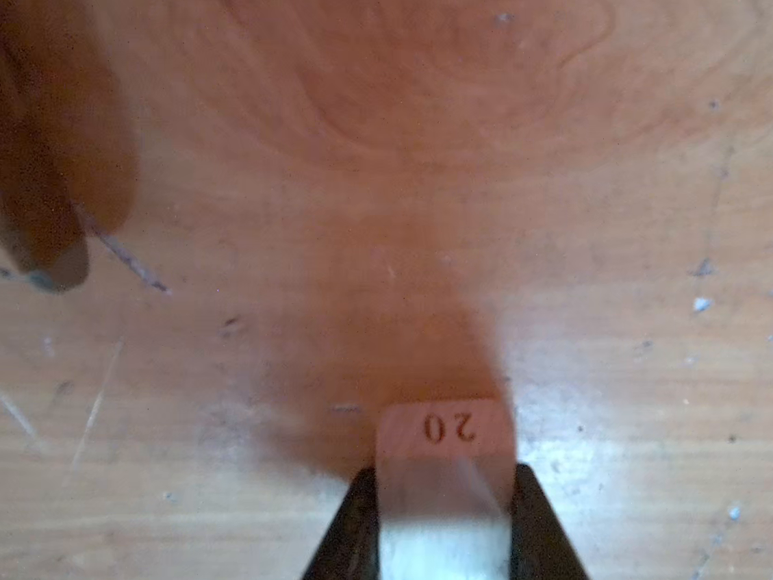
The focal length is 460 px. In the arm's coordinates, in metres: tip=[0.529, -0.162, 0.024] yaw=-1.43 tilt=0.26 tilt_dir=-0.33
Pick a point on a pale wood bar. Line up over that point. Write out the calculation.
Pale wood bar: at (443, 429)
Spot straight below the gripper: (443, 488)
Offset right in the picture ≈ -0.001 m
Offset up in the picture ≈ 0.017 m
Picture right, in the arm's axes = (cos(yaw), sin(yaw)) = (cos(-1.43), sin(-1.43)) = (0.140, -0.990)
Picture up, in the arm's axes = (-sin(yaw), cos(yaw)) = (0.990, 0.140)
Move = offset right * picture right + offset up * picture up = -0.001 * (0.140, -0.990) + 0.017 * (0.990, 0.140) = (0.017, 0.003) m
Target = tip + move = (0.529, -0.162) + (0.017, 0.003) = (0.546, -0.159) m
Distance to move = sqrt(0.017^2 + 0.003^2) = 0.017 m
Lined up before the move (within 0.02 m)? 0.017 < 0.02, so yes
